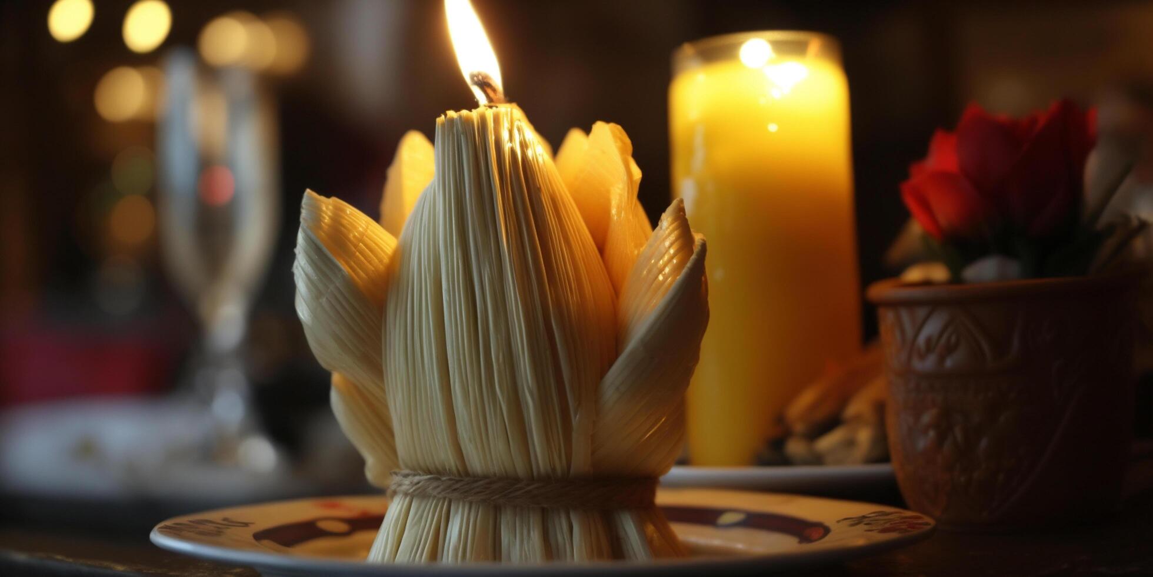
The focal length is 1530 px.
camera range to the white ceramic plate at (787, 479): 0.47 m.
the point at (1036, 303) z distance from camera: 0.44 m.
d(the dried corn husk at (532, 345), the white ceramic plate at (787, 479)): 0.13 m.
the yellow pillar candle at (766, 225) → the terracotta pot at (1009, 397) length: 0.13 m.
